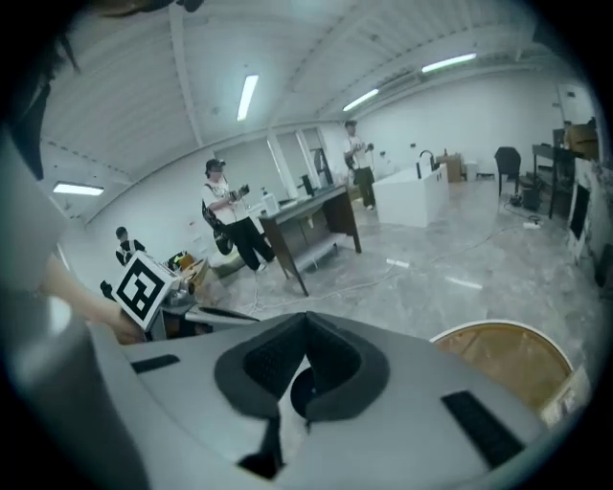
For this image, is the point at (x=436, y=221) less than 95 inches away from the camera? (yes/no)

Yes.

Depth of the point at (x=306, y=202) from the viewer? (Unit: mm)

~1038 millimetres.

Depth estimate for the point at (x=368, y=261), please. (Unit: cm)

~132 centimetres.

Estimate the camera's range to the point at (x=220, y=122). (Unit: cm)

~226 centimetres.

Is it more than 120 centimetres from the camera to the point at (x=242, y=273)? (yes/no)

Yes.

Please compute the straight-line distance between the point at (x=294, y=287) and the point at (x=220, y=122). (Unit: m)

~3.58 metres.

